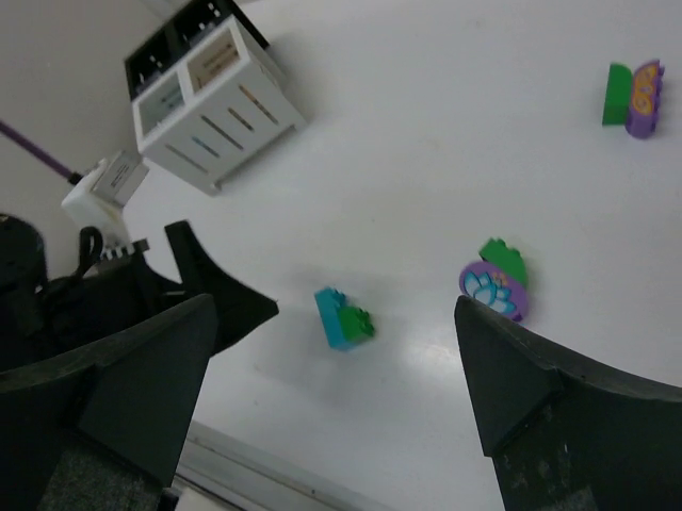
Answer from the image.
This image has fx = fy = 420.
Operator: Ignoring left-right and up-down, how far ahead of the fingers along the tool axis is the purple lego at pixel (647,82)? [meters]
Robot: It's 0.270 m.
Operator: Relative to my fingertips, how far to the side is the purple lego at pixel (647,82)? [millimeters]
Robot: Best guess: 266 mm right.
